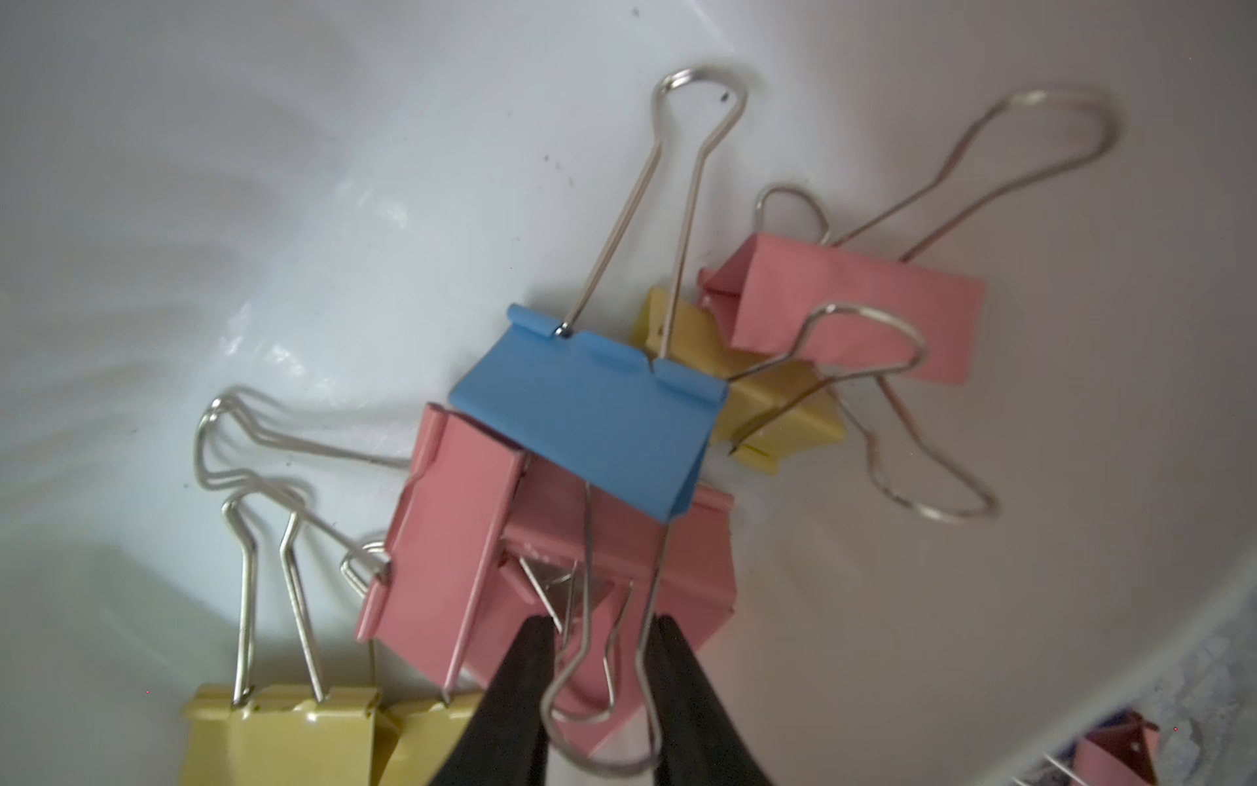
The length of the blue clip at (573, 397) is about 4.8 cm.
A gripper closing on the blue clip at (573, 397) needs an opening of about 2.6 cm.
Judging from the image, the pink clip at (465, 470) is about 5.4 cm long.
